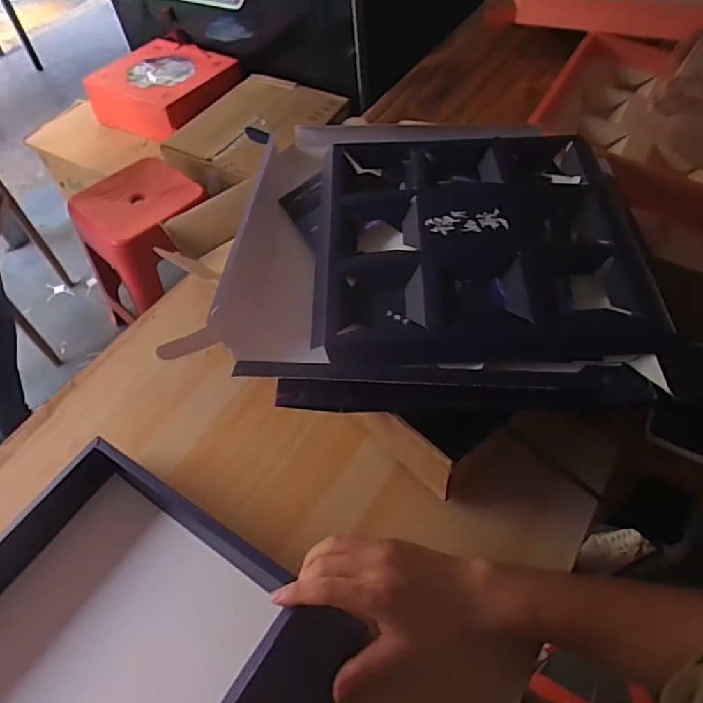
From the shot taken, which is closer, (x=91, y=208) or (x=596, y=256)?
(x=596, y=256)

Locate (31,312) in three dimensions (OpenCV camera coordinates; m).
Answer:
(-1.204, -0.146, 2.003)

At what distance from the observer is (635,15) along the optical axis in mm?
960

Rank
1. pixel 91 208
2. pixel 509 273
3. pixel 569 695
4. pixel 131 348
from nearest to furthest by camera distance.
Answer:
pixel 509 273, pixel 131 348, pixel 569 695, pixel 91 208

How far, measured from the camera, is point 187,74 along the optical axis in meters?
1.92

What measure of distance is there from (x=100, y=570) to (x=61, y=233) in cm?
235.6

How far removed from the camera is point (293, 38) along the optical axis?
2.23m

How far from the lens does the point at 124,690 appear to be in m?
0.53

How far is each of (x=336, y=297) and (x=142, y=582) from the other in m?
0.37

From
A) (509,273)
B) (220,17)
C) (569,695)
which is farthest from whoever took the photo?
(220,17)

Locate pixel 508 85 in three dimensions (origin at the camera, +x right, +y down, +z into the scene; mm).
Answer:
(314, -531, 1062)

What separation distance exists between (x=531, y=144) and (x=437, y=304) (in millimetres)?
307

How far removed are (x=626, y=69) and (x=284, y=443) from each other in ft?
3.00

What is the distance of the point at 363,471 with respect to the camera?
583 mm

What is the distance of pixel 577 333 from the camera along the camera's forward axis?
0.52 metres

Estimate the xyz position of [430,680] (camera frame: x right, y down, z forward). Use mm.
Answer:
(62, 257, 416)

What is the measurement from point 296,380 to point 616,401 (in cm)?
31.0

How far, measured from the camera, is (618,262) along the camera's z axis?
0.53m

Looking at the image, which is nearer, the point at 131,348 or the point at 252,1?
the point at 131,348

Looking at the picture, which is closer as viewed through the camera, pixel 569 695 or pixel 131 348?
pixel 131 348

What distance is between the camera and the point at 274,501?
572 mm

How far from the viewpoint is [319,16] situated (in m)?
2.44

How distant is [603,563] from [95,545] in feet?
4.62
